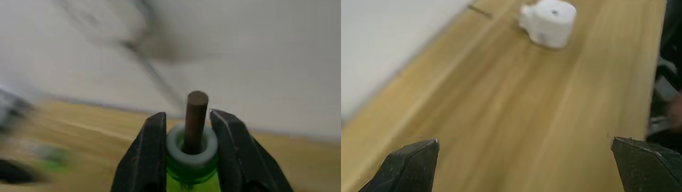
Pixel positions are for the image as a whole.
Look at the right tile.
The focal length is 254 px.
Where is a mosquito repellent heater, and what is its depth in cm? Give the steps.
Position in the image: (548, 20)
Edge pixels: (519, 11), (572, 29)
Size in pixels = √((572 − 519)² + (29 − 11)²) = 56 px
Real size ≈ 7.8 cm
Distance from the camera = focal length × real size ÷ size in pixels = 254 × 7.8 ÷ 56 = 35.4 cm
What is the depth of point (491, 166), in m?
0.26
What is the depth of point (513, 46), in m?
0.38
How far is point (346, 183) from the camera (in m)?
0.24
